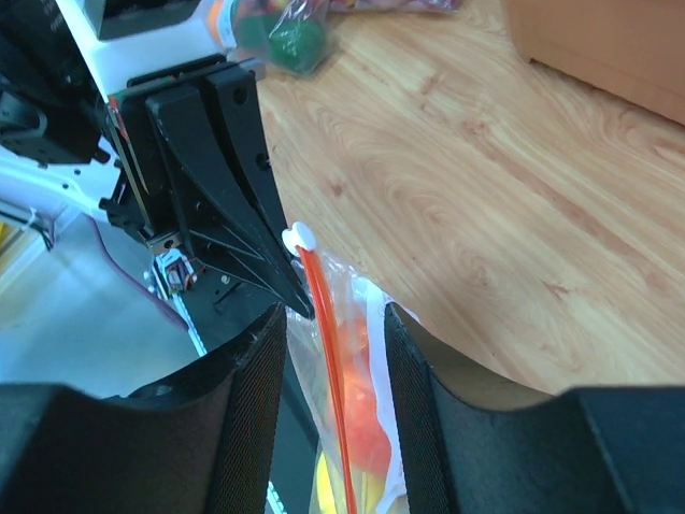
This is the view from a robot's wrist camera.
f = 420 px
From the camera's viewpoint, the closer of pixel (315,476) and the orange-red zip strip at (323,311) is the orange-red zip strip at (323,311).
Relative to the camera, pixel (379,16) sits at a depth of 0.569m.
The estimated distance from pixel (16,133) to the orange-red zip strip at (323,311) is 0.233m.
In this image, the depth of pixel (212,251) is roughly 0.237m.
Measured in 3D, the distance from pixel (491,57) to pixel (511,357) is 0.336m.
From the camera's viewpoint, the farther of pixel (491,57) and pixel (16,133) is pixel (491,57).
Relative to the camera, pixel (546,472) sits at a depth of 0.040m.
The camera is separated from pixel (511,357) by 0.367m.
